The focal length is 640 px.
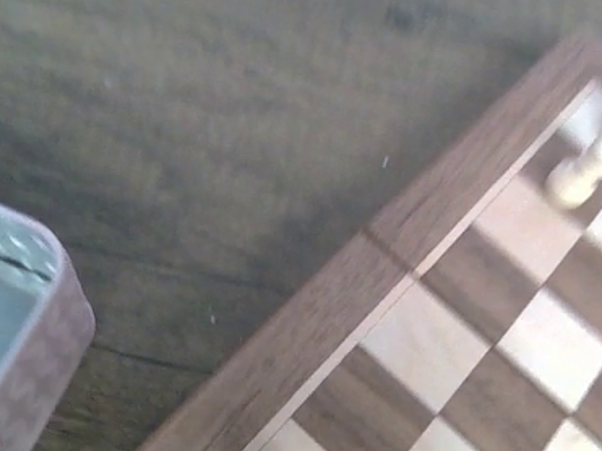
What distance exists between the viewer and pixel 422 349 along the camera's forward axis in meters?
0.186

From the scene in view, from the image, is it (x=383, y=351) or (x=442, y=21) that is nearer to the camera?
(x=383, y=351)

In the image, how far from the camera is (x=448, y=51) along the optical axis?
27.9 cm

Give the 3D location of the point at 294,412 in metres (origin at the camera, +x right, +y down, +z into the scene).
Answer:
(-0.002, 0.052, 0.172)

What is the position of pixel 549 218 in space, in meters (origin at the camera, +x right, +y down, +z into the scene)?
(0.086, -0.002, 0.216)

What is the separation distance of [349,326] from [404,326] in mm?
17

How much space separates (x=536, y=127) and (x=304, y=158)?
87mm

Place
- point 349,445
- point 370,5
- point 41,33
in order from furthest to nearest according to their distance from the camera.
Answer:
point 370,5
point 41,33
point 349,445

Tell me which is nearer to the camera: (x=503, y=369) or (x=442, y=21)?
(x=503, y=369)

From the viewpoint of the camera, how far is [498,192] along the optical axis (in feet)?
0.713

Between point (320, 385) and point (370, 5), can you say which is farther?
point (370, 5)

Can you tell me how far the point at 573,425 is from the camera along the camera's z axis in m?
0.182

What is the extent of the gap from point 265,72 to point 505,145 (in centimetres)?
9.7

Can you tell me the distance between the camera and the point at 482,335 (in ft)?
0.628

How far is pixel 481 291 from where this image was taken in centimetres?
19.8

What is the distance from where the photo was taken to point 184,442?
0.538 feet

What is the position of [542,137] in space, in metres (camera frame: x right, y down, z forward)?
(0.089, -0.032, 0.232)

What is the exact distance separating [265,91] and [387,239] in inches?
3.39

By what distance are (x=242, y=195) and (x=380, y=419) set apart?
0.095m

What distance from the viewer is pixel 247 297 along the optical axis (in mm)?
212

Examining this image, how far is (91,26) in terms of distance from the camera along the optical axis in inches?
9.95

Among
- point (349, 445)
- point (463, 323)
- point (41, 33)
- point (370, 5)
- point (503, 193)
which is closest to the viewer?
point (349, 445)

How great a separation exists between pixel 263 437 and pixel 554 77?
17.7cm
